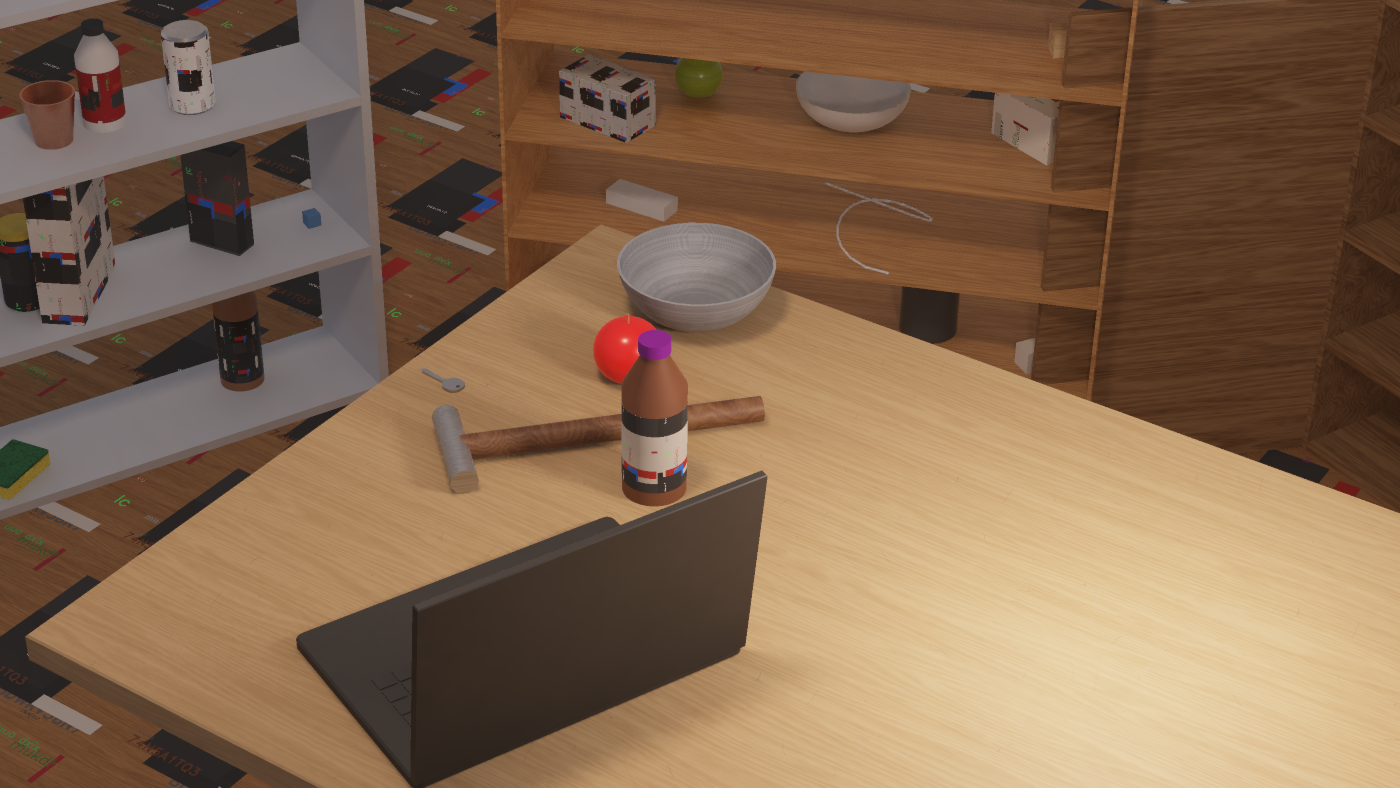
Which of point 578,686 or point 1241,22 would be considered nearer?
point 578,686

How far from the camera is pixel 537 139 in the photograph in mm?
3730

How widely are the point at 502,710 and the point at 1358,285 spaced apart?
2.13 metres

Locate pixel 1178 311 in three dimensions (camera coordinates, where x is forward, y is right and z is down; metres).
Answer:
(3.783, 0.699, -0.120)

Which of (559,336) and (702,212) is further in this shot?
(702,212)

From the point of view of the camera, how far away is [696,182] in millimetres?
3962

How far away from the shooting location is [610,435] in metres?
2.47

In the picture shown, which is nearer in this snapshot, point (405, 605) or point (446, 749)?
point (446, 749)

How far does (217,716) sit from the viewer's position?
215.4 centimetres

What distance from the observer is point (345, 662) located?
2194 millimetres

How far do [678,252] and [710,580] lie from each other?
2.131 ft

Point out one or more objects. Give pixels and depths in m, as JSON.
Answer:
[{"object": "bowl", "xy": [696, 275], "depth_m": 2.712}, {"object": "laptop", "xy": [546, 633], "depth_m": 2.055}]

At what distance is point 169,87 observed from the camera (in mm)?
3700

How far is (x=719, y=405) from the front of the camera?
249.4cm

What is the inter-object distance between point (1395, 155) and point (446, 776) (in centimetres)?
213.6

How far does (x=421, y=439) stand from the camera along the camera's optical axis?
2485 millimetres

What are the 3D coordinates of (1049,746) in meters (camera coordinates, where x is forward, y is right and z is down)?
(2.137, 0.288, 0.291)

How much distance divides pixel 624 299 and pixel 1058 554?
0.58 meters
